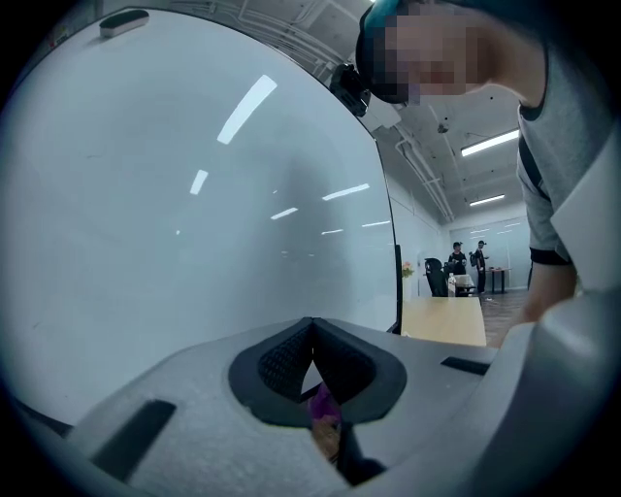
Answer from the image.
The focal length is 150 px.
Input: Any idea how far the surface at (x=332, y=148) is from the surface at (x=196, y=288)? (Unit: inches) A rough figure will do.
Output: In the real scene, the surface at (x=332, y=148) and the surface at (x=196, y=288) are separated by 16 inches, point to point.
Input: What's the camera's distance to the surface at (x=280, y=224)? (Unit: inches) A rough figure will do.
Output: The z-distance from the camera to the surface at (x=280, y=224) is 8 inches.
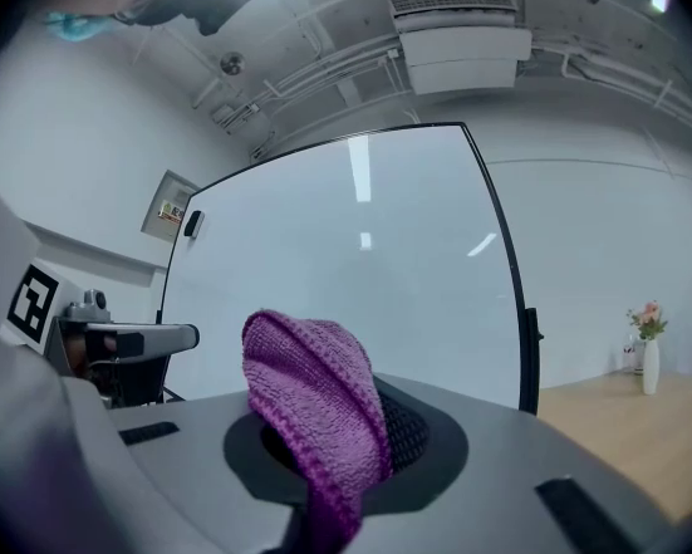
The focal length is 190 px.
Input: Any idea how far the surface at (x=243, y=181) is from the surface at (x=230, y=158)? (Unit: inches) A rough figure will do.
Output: In the real scene, the surface at (x=243, y=181) and the surface at (x=230, y=158) are separated by 61 inches, point to point.
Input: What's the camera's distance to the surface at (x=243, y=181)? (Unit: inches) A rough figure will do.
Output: The z-distance from the camera to the surface at (x=243, y=181) is 25 inches.
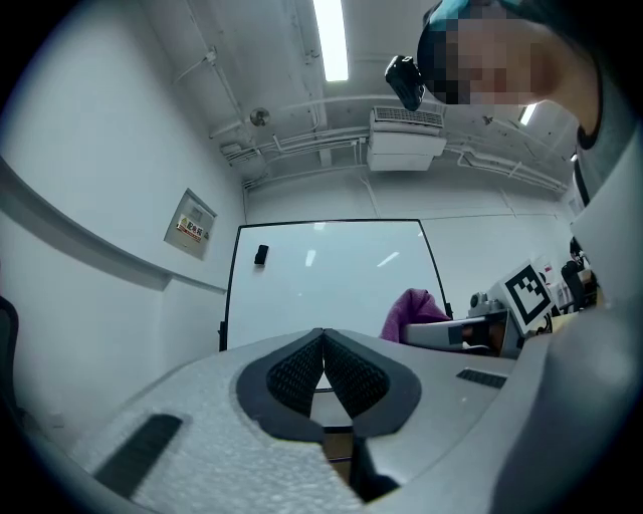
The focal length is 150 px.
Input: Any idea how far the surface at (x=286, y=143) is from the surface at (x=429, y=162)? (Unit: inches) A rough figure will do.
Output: In the real scene, the surface at (x=286, y=143) and the surface at (x=429, y=162) are separated by 74 inches, point to point.
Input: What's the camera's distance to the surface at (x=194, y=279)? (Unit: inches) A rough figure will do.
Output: The z-distance from the camera to the surface at (x=194, y=279) is 45 inches.
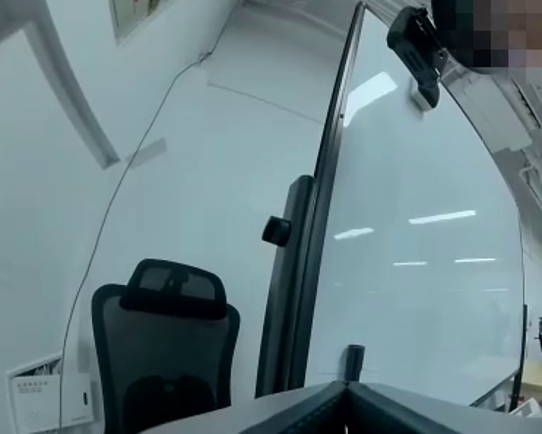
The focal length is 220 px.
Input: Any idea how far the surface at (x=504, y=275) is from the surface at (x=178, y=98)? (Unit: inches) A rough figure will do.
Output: In the real scene, the surface at (x=504, y=275) and the surface at (x=178, y=98) are separated by 66 inches, point to point.
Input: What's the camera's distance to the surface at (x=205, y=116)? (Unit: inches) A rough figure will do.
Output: The z-distance from the camera to the surface at (x=205, y=116) is 47 inches.
